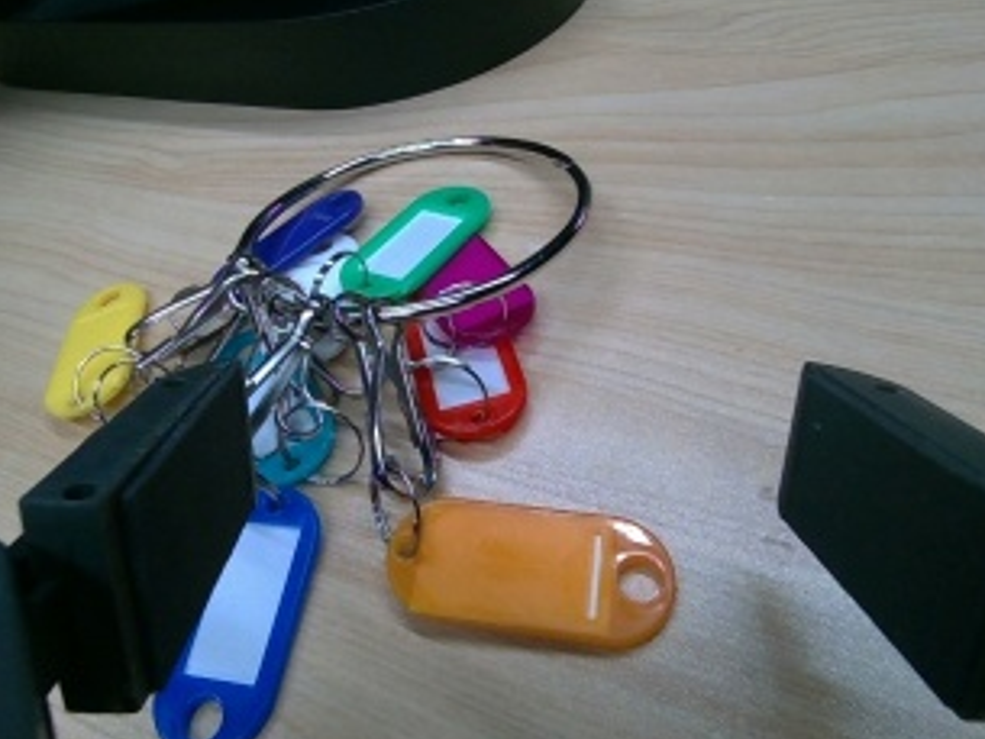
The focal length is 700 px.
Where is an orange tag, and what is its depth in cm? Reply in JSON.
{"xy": [550, 576], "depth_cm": 11.4}
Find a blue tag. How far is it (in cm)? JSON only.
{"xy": [234, 666], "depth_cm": 11.7}
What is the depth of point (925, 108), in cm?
17.3
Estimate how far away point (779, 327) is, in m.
0.141
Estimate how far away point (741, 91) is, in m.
0.191
